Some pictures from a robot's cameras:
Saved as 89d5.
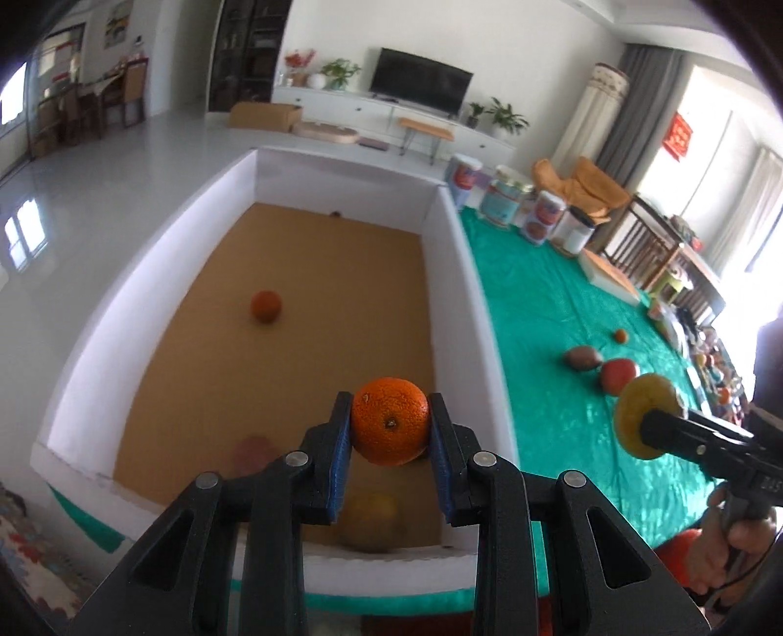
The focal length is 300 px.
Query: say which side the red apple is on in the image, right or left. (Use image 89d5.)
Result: right
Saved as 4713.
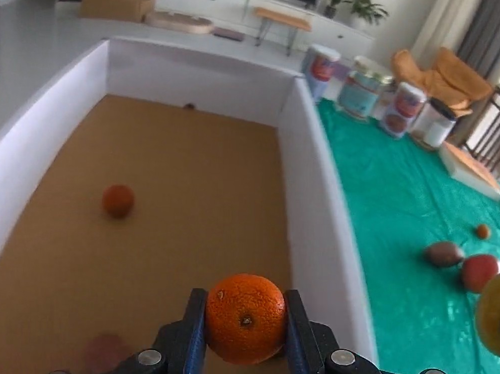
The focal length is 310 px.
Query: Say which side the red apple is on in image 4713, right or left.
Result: right
